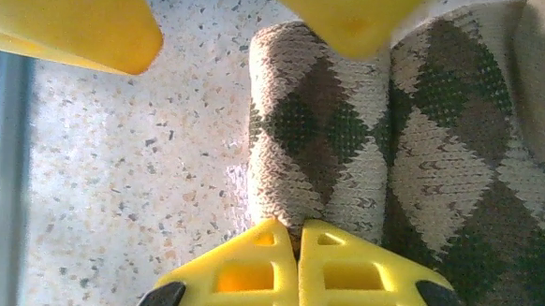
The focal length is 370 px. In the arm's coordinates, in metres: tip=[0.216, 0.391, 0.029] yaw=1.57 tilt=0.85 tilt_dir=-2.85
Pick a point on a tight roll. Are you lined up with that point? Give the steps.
Tight roll: at (316, 129)
Spot straight below the gripper: (322, 240)
Gap right in the image ≈ 0.009 m
Gap up in the image ≈ 0.025 m
Image right, in the arm's axes = (cos(yaw), sin(yaw)) = (cos(1.57), sin(1.57)) = (0.001, 1.000)
Image up, in the arm's axes = (-sin(yaw), cos(yaw)) = (-1.000, 0.001)
Move = gap right * image right + gap up * image up = 0.009 * (0.001, 1.000) + 0.025 * (-1.000, 0.001) = (-0.025, 0.009) m
Goal = tip + move = (0.216, 0.391) + (-0.025, 0.009) = (0.191, 0.400) m
Length of the move = sqrt((-0.025)^2 + 0.009^2) = 0.027 m
Lined up (within 0.02 m)? 0.027 >= 0.02, so no
